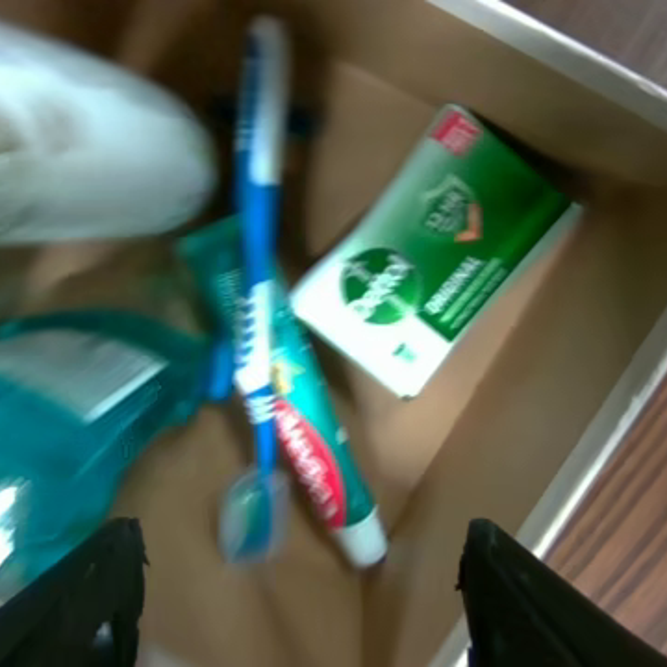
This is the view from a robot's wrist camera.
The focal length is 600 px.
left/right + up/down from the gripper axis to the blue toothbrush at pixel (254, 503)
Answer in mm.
In the gripper frame, pointing the fingers straight at the blue toothbrush at pixel (254, 503) calls for a shift of 20 mm left and 88 mm down.
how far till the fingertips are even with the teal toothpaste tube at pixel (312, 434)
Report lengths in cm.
Something like 11.0 cm.
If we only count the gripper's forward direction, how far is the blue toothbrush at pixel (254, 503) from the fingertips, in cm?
10.9 cm more.
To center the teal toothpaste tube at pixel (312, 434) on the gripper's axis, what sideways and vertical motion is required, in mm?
Move the gripper 3 mm right and 56 mm down.
